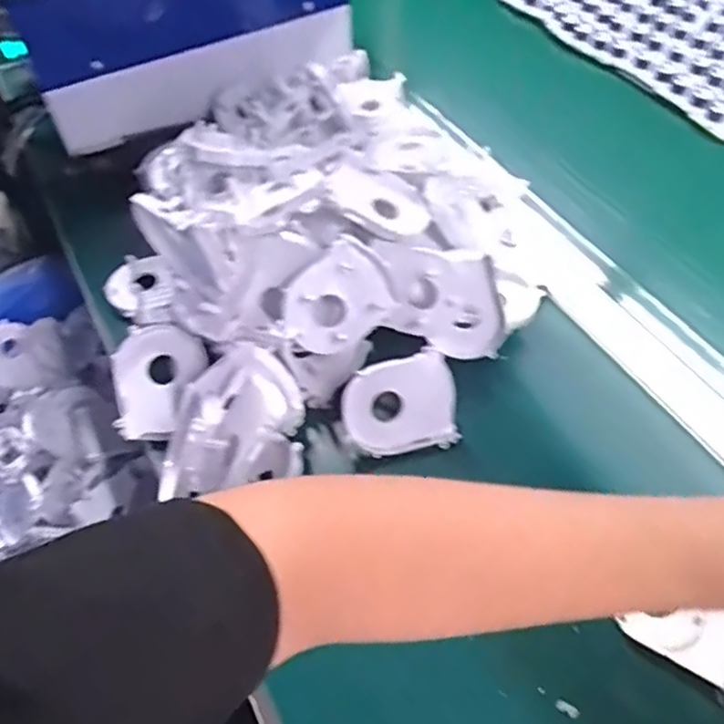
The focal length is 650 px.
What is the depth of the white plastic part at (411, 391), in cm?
46.4
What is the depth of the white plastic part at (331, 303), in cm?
47.1
